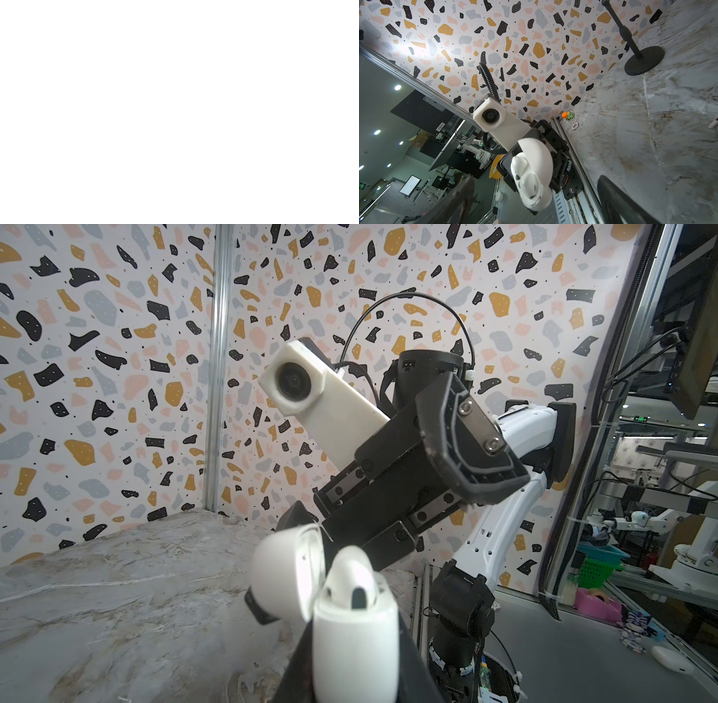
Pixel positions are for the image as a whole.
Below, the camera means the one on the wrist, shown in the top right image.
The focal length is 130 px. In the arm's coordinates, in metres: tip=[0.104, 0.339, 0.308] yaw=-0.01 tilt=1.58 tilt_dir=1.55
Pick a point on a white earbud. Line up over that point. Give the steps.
White earbud: at (519, 166)
Spot straight below the gripper: (534, 182)
Gap right in the image ≈ -0.011 m
Gap up in the image ≈ 0.016 m
Image right, in the arm's axes = (cos(yaw), sin(yaw)) = (cos(-0.01), sin(-0.01)) = (1.000, -0.010)
Image up, in the arm's axes = (-sin(yaw), cos(yaw)) = (0.010, 1.000)
Move = gap right · image right + gap up · image up = -0.011 · (1.000, -0.010) + 0.016 · (0.010, 1.000) = (-0.011, 0.016) m
Goal = tip + move = (0.104, 0.339) + (-0.011, 0.016) = (0.093, 0.355) m
Distance to move = √((-0.011)² + 0.016²) = 0.019 m
Lined up to begin with (within 0.02 m)? 0.019 < 0.02, so yes
